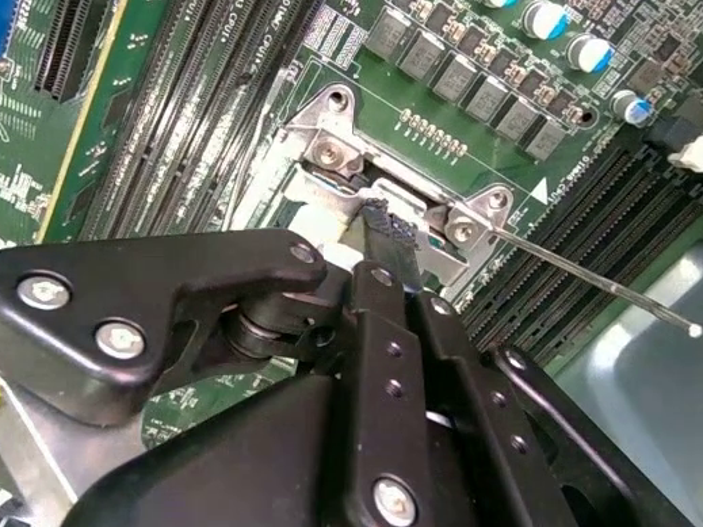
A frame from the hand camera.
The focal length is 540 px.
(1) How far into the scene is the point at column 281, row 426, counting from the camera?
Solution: 7.3cm
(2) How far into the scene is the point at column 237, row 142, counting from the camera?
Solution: 15.3cm
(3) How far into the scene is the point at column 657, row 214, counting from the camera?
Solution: 16.2cm
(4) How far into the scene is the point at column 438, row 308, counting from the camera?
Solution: 12.6cm
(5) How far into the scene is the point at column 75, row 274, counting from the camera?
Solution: 7.4cm
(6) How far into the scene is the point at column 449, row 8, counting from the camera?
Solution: 13.7cm
